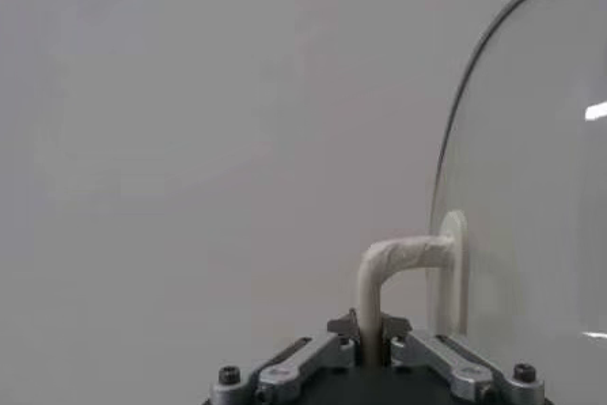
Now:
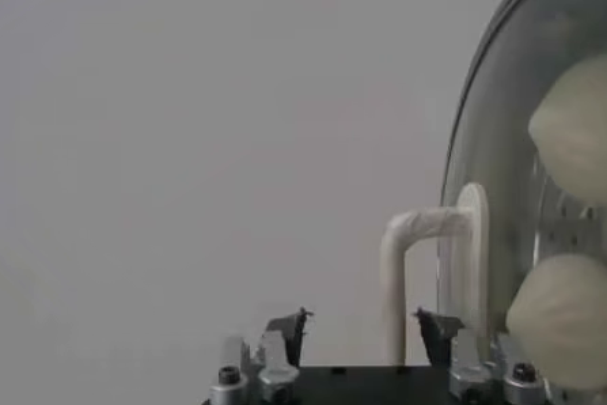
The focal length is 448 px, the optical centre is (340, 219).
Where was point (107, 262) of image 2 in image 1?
[315, 191]
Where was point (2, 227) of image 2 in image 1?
[238, 147]
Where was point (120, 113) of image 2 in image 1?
[346, 66]
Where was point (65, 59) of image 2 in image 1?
[310, 16]
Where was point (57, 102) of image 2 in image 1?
[298, 51]
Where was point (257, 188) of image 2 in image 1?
[456, 148]
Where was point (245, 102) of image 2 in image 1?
[458, 69]
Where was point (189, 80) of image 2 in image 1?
[410, 44]
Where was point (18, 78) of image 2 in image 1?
[270, 28]
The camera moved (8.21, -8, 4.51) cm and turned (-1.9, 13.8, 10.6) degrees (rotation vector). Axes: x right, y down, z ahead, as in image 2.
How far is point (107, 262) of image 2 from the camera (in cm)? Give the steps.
Same point in image 1: (315, 191)
Lens distortion: small
Corrected for the turn = (315, 191) rotated by (1.9, -13.8, -10.6) degrees = (197, 190)
Parallax in x = 197 - 107 = 90 px
Pixels from centre = 197 - 340 = -143 px
Depth = (focal length * move right - pixels from centre * move ahead) / parallax = (448 * 8.21 - (-143) * 4.51) / 90 = (3678.08 - (-644.93)) / 90 = 4323.01 / 90 = 48.0 cm
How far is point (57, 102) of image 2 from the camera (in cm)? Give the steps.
Same point in image 1: (298, 51)
Lens distortion: small
Corrected for the turn = (298, 51) rotated by (1.9, -13.8, -10.6) degrees = (149, 45)
Parallax in x = 149 - 57 = 92 px
Pixels from centre = 149 - 340 = -191 px
Depth = (focal length * move right - pixels from centre * move ahead) / parallax = (448 * 8.21 - (-191) * 4.51) / 92 = (3678.08 - (-861.41)) / 92 = 4539.49 / 92 = 49.3 cm
